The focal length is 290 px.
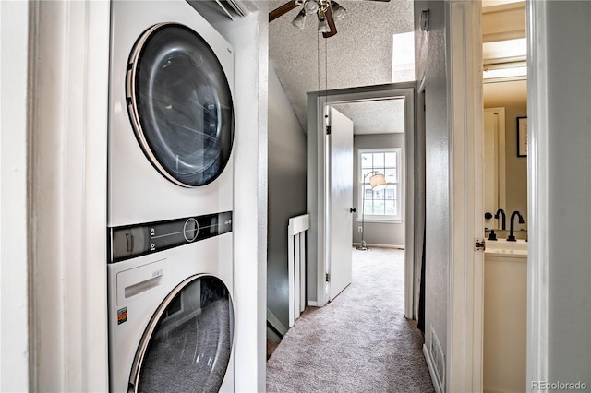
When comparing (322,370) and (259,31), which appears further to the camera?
(322,370)

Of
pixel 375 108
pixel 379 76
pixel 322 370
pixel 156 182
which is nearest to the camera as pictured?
pixel 156 182

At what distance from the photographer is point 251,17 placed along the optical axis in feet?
4.17

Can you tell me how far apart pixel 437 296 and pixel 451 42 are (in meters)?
1.37

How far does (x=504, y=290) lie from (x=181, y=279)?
5.05ft

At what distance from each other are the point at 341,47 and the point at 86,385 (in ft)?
9.68

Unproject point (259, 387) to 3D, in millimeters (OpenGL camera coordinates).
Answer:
(-155, -833, -1277)

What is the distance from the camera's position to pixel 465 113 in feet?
4.44

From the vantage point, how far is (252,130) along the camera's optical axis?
1267 millimetres

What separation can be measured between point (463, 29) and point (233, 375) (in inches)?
73.5

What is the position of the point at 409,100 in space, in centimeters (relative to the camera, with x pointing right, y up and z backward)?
(110, 93, -282)

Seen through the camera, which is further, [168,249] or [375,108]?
[375,108]

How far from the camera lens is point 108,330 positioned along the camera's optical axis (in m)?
0.70

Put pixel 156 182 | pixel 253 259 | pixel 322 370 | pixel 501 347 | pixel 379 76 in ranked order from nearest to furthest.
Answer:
pixel 156 182, pixel 253 259, pixel 501 347, pixel 322 370, pixel 379 76

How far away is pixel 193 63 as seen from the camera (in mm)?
948

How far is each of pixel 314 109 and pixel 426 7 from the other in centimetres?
137

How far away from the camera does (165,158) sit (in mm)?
839

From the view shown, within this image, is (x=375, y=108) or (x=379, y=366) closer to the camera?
(x=379, y=366)

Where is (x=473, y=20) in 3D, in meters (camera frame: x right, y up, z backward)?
(0.82, 0.81, -1.34)

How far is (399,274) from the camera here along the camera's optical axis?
403 cm

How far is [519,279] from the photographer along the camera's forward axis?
4.76 feet

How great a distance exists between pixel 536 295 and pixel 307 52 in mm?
2818

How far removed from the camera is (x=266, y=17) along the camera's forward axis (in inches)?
54.1
